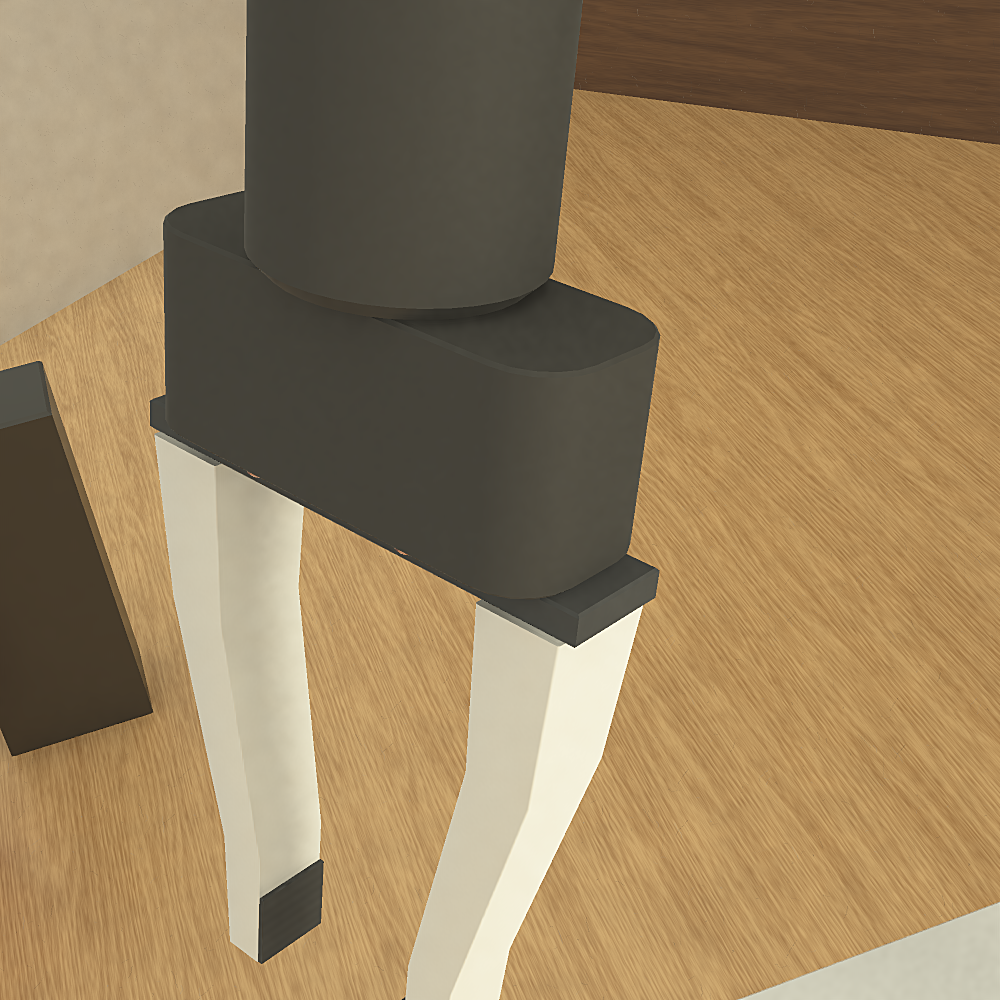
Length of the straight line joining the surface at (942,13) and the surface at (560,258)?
0.83 m
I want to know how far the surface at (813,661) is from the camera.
1.84 m
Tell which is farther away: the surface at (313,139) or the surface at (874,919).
The surface at (874,919)
